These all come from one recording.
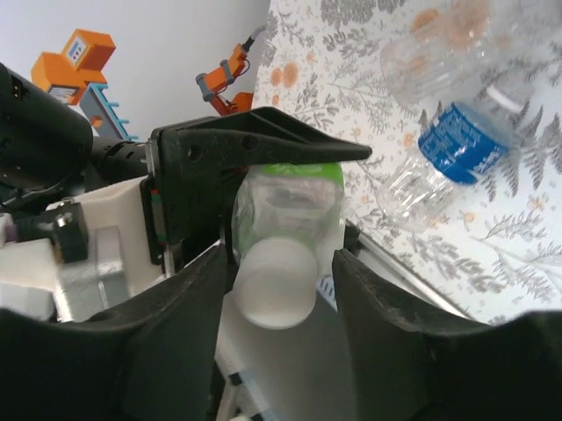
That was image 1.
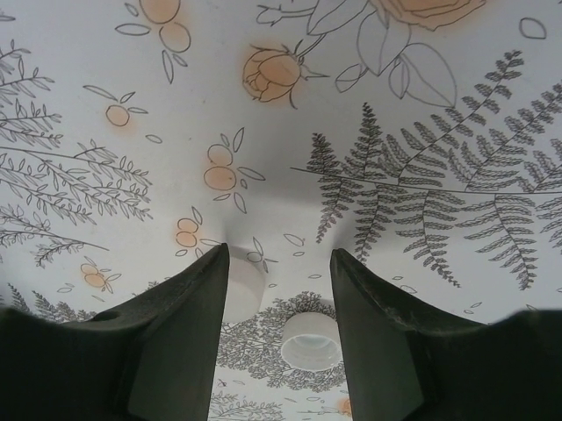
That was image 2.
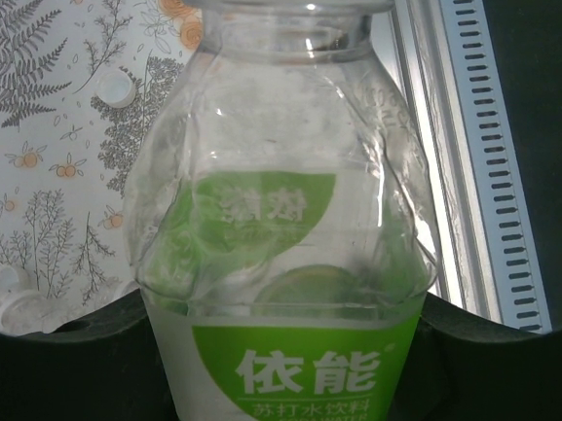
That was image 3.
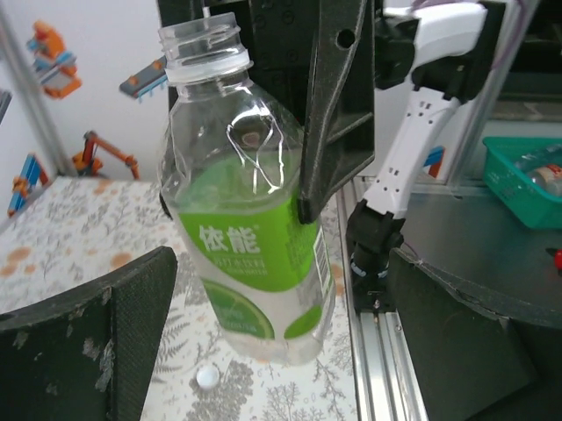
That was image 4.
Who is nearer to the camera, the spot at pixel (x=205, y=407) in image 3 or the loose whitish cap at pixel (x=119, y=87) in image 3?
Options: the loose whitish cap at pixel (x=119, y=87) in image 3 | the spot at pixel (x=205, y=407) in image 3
the spot at pixel (x=205, y=407) in image 3
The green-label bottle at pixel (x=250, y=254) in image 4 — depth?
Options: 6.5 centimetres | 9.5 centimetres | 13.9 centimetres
13.9 centimetres
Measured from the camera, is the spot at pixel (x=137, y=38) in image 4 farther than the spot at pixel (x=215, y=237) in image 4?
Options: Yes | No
Yes
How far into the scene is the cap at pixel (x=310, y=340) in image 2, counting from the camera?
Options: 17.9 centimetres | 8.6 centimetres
17.9 centimetres
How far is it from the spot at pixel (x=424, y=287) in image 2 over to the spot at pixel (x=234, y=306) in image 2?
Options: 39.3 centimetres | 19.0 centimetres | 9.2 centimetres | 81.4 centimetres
9.2 centimetres
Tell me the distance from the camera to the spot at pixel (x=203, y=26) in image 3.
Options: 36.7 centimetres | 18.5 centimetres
36.7 centimetres
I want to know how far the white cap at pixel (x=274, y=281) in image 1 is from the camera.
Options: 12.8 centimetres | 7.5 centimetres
12.8 centimetres
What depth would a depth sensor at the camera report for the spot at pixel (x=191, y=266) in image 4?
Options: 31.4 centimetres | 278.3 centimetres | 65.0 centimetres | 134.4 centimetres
65.0 centimetres
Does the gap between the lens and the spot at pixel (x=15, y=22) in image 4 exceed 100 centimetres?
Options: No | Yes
No
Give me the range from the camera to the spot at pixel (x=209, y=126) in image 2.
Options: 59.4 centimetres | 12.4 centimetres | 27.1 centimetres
12.4 centimetres
